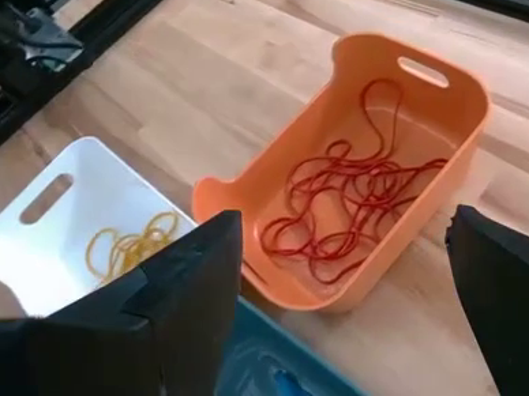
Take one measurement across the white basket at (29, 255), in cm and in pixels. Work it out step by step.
Physical size ≈ 13.9 cm
Edges: (18, 298), (139, 177)
Apparent size = sqrt((139 - 18)^2 + (298 - 177)^2) = 171 px
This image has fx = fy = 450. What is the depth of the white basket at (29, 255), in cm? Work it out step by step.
Depth = focal length * physical size / apparent size = 450 * 13.9 / 171 = 36.6 cm
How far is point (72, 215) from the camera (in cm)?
42.3
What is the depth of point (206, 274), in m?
0.08
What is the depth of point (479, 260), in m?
0.09
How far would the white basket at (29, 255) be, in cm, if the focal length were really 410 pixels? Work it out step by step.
Depth = focal length * physical size / apparent size = 410 * 13.9 / 171 = 33.3 cm
